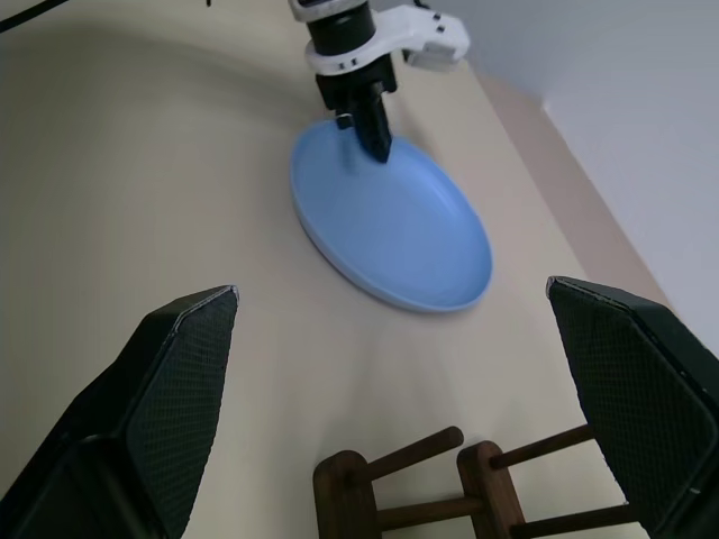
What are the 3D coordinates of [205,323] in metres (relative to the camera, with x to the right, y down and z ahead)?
(-0.028, 0.010, 0.082)

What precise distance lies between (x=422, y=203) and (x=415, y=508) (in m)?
0.269

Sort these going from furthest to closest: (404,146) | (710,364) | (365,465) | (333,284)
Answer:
(404,146) → (333,284) → (365,465) → (710,364)

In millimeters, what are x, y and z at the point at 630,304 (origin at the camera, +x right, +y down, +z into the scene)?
(47, 6, 74)

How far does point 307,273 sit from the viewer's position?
30.4 centimetres

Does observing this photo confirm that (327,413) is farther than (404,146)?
No

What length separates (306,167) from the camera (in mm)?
350

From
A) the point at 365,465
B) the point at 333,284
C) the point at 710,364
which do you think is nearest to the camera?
the point at 710,364

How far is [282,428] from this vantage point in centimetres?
23.8

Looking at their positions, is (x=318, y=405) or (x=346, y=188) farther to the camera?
(x=346, y=188)

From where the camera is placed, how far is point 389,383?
0.956 feet

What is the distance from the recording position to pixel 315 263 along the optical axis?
31.2 centimetres

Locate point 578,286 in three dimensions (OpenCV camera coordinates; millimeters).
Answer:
(45, 4, 89)

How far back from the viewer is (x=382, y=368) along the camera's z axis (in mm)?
294

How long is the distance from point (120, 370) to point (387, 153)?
363 mm

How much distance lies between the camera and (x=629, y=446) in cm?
7.2

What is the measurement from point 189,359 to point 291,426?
0.183 meters

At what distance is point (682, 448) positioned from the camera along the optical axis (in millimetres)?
61

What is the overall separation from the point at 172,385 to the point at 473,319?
1.104 ft

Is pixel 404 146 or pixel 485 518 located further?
pixel 404 146

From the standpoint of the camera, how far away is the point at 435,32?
343mm

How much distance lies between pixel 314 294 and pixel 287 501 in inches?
4.97

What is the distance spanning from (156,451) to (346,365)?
222 mm
